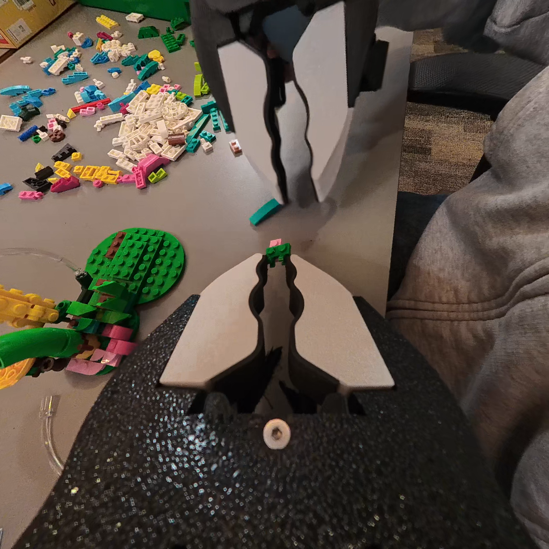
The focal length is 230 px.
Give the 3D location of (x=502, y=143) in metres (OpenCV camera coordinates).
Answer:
(0.155, -0.089, 0.157)

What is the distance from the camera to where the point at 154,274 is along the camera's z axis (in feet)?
0.572

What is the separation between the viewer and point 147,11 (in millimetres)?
360

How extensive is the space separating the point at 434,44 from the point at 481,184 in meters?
2.043

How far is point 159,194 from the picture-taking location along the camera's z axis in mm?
212

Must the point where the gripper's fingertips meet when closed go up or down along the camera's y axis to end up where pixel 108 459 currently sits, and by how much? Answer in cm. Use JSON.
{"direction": "down", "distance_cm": 4.8}

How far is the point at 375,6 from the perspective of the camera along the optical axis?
0.337ft

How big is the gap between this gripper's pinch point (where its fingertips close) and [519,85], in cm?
34.1

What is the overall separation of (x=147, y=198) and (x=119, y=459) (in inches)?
8.42

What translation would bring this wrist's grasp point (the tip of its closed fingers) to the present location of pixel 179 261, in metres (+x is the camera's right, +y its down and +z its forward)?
(-0.074, -0.001, 0.034)

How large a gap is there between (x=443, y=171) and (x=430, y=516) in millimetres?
1388

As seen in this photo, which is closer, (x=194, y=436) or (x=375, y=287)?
(x=194, y=436)

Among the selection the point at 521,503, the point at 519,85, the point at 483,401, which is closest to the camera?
the point at 521,503

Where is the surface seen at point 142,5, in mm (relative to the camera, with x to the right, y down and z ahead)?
(-203, -416, 355)

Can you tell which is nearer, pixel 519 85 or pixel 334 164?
pixel 334 164

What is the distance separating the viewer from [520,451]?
0.130 m

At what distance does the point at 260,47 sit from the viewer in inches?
5.40

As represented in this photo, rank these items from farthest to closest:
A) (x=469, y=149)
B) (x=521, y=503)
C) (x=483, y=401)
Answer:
(x=469, y=149), (x=483, y=401), (x=521, y=503)

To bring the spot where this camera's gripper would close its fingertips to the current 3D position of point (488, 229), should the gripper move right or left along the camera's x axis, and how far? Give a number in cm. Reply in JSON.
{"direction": "right", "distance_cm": 13.9}

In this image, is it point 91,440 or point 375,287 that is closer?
point 91,440

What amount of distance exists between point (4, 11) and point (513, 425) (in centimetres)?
74.3

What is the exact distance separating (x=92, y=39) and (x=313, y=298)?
0.543 metres

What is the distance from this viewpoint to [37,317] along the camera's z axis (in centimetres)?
12.6

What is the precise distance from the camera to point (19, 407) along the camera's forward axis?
14.6cm

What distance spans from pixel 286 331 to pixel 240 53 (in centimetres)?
16.3

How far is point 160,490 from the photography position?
42 mm

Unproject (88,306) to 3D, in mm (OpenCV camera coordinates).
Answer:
(-117, 20, 144)
